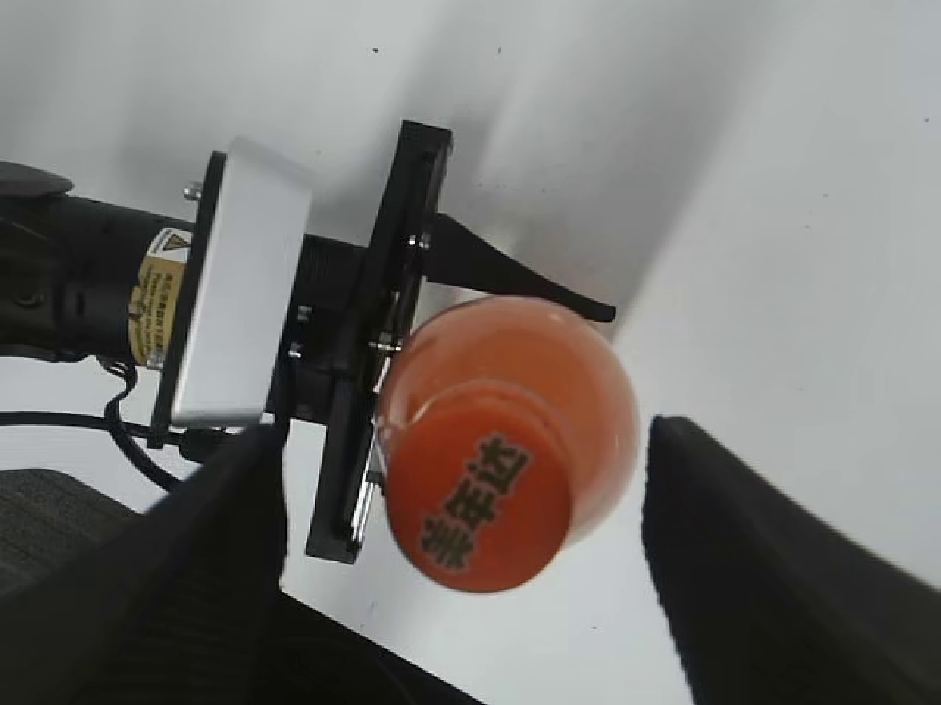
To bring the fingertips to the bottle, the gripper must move 0.006 m right, 0.015 m up and 0.003 m back.
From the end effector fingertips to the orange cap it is 0.014 m.
